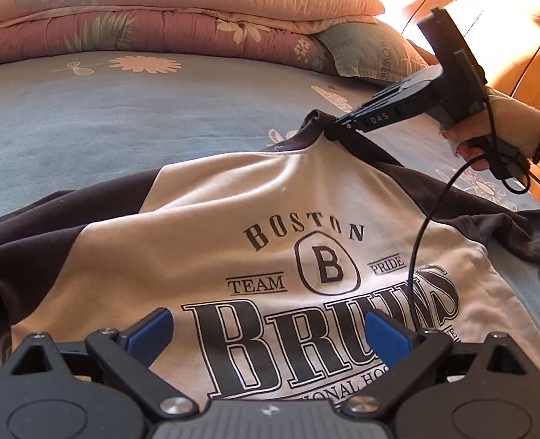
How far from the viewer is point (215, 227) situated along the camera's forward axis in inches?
8.46

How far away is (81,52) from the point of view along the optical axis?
22.44 inches

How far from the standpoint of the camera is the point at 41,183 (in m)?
0.231

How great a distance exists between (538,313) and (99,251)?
1.511 ft

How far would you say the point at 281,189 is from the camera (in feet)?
0.853

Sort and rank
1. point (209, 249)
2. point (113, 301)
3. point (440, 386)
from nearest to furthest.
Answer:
1. point (440, 386)
2. point (113, 301)
3. point (209, 249)

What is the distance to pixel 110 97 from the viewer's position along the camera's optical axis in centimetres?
39.4

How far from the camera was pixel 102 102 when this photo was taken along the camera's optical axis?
1.233 ft

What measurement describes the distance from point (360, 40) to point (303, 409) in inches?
36.52

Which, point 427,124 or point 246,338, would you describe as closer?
point 246,338

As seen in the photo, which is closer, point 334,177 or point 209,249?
point 209,249

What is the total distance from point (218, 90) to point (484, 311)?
0.498 meters

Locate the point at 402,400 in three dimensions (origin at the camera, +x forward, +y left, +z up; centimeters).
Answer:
(6.1, -3.1, -4.2)

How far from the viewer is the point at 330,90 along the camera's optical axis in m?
0.681

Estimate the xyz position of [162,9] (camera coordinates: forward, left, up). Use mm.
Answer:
(623, 261, 519)

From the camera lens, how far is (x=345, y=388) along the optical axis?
0.167 metres

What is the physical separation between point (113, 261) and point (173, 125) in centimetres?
25.0

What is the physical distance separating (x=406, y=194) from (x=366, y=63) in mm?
589

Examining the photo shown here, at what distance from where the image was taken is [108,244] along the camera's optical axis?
166 mm

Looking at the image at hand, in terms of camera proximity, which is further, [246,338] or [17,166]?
[17,166]

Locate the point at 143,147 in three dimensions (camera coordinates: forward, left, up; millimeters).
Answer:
(317, 135, 78)

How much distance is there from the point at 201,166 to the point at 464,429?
0.250 meters

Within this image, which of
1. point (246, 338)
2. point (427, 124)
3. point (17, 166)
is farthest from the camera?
point (427, 124)
